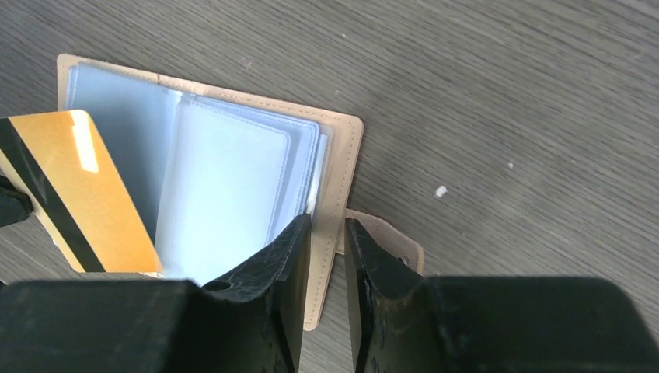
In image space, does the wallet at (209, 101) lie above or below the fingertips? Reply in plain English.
In the photo, the wallet at (209, 101) is above the fingertips.
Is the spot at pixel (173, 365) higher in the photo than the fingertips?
Nope.
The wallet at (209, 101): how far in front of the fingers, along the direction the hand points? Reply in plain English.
I'd say 48 millimeters.
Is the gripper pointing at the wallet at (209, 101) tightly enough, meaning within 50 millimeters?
Nope
